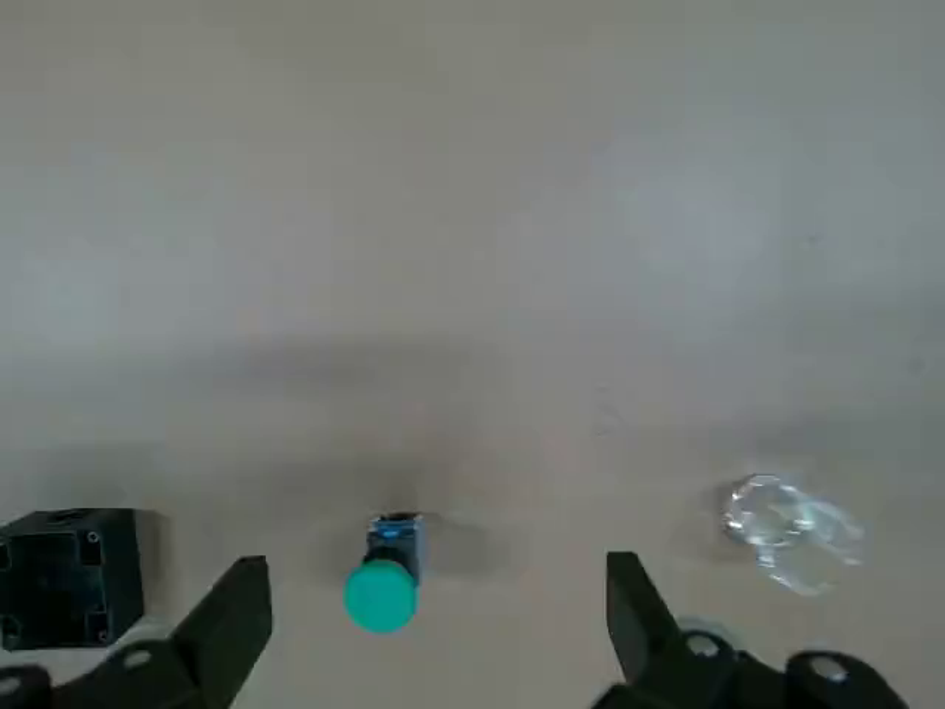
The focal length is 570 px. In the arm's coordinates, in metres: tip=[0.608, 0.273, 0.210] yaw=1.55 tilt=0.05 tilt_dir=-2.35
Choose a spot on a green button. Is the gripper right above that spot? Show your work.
Green button: at (381, 591)
Where the gripper would land: (474, 418)
Error right in the image ≈ -0.045 m
Error up in the image ≈ -0.079 m
Image right, in the arm's axes = (cos(yaw), sin(yaw)) = (cos(1.55), sin(1.55)) = (0.021, 1.000)
Image up, in the arm's axes = (-sin(yaw), cos(yaw)) = (-1.000, 0.021)
Move = error right · image right + error up · image up = -0.045 · (0.021, 1.000) + (-0.079) · (-1.000, 0.021) = (0.078, -0.047) m
New position = tip + move = (0.608, 0.273) + (0.078, -0.047) = (0.686, 0.226) m
Distance to move = √(0.078² + (-0.047)²) = 0.091 m
Lined up (within 0.02 m)? 0.091 ≥ 0.02, so no
